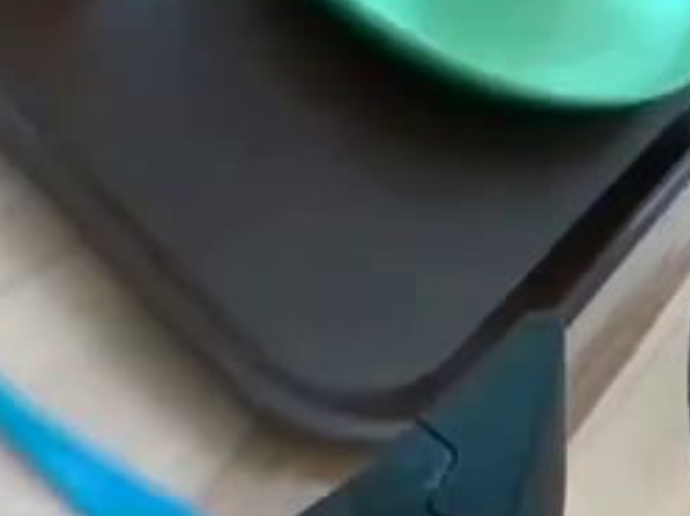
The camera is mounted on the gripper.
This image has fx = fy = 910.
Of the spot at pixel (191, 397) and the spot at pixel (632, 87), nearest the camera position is the spot at pixel (191, 397).
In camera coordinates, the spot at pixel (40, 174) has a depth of 282 mm.
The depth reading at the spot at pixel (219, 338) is 274 mm.
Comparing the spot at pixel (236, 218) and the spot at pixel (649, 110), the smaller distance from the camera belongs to the spot at pixel (236, 218).
